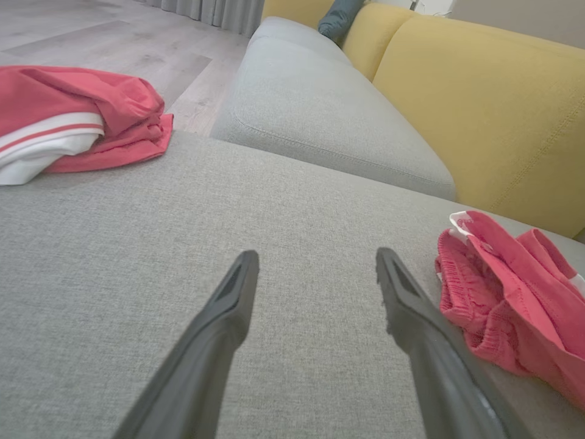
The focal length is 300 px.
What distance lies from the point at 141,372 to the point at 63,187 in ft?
0.571

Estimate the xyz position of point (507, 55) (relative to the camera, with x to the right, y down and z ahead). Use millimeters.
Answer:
(531, -408, 694)

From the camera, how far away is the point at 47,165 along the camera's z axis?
0.250 meters

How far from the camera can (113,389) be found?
148mm

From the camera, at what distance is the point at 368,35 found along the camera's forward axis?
5.540ft

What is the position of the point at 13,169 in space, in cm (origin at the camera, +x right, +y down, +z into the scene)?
(-21.2, -3.8, 23.4)

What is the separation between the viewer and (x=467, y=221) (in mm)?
256

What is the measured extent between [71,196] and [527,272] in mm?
363

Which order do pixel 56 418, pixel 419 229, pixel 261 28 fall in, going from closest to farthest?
pixel 56 418 < pixel 419 229 < pixel 261 28

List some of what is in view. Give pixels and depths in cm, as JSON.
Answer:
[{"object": "yellow backrest", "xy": [523, 116], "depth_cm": 59.5}, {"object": "red garment", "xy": [523, 305], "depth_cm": 19.1}]

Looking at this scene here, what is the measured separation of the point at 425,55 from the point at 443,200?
85.5 centimetres

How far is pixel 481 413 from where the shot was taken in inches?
1.97

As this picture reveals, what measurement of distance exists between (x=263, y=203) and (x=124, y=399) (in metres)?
0.192

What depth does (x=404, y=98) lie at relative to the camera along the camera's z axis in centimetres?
112.6

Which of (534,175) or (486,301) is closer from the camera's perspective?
(486,301)

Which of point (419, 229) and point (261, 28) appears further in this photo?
point (261, 28)

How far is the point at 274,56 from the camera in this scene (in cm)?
101.9

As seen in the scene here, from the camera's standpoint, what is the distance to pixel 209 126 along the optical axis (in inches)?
50.77
